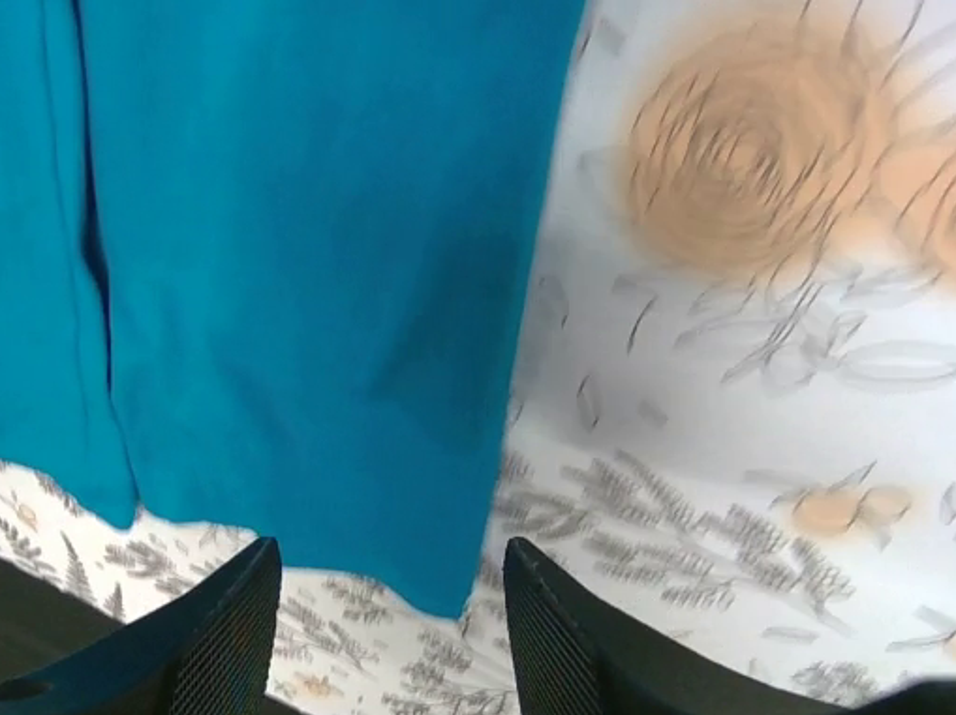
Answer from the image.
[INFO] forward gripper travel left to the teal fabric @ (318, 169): 7 cm.
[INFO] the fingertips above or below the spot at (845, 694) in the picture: Above.
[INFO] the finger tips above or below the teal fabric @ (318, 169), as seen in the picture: Below.
